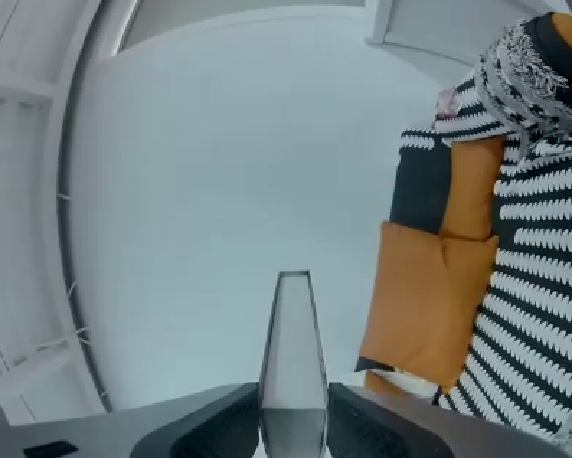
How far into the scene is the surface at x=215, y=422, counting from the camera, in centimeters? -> 5.9cm.
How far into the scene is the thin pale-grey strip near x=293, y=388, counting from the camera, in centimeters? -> 9.1cm.
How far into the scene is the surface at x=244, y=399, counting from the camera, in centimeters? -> 7.8cm.
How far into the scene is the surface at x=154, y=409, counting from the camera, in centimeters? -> 5.6cm.
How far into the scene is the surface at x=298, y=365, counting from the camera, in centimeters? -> 10.2cm.
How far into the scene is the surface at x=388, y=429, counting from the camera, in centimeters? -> 4.8cm.
